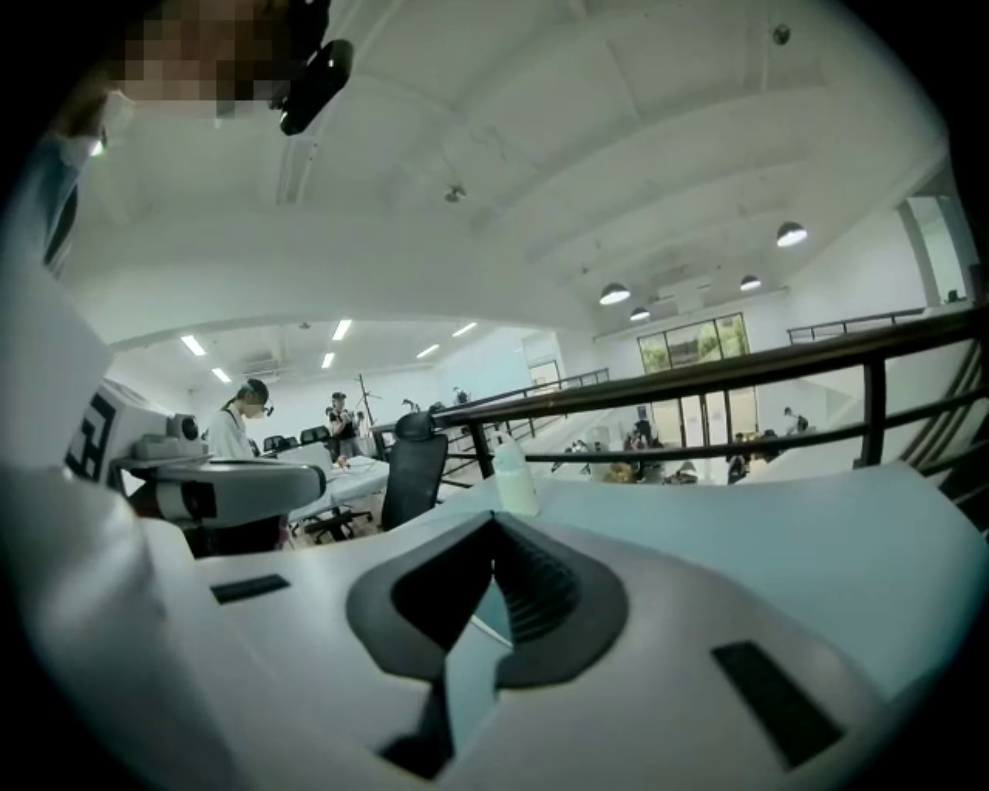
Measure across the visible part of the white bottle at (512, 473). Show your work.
Real size ≈ 8.6 cm
Opposite edges: (493, 479), (529, 469)
Apparent size = sqrt((529 - 493)^2 + (479 - 469)^2) = 37 px
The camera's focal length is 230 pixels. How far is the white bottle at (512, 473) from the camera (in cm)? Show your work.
Depth = focal length * real size / apparent size = 230 * 8.6 / 37 = 53.5 cm
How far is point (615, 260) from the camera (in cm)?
422.9
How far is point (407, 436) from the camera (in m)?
1.147
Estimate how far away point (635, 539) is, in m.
0.338
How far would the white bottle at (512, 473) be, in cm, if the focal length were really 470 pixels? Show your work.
Depth = focal length * real size / apparent size = 470 * 8.6 / 37 = 109.2 cm
